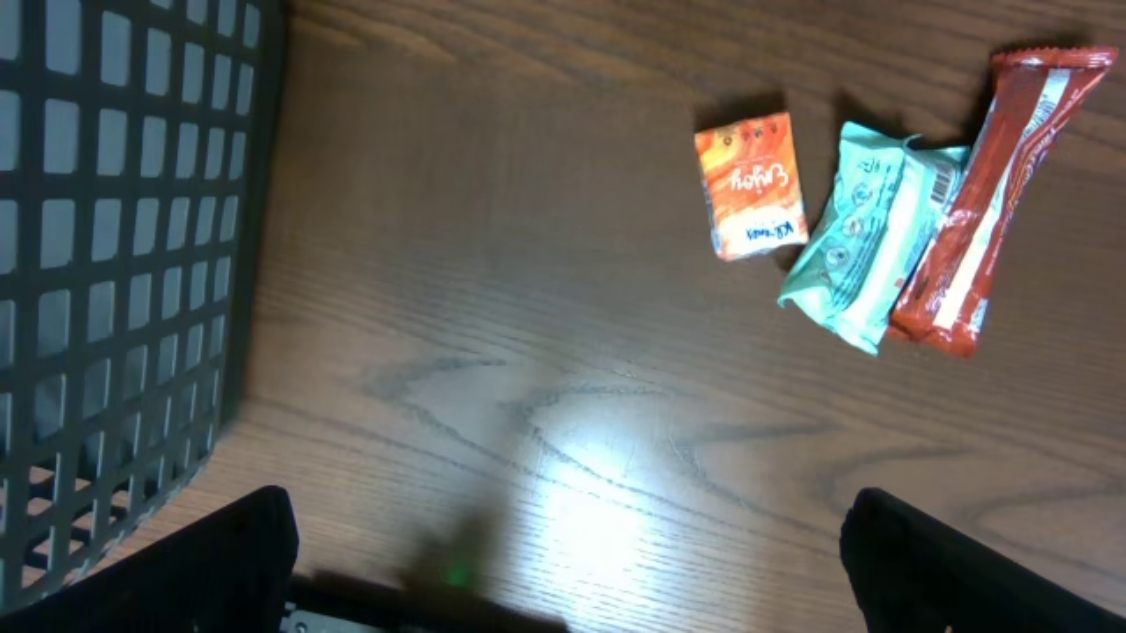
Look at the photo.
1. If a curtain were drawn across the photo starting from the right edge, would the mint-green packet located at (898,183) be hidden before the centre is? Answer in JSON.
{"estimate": "yes"}
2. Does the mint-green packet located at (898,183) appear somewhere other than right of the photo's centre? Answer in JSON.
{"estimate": "no"}
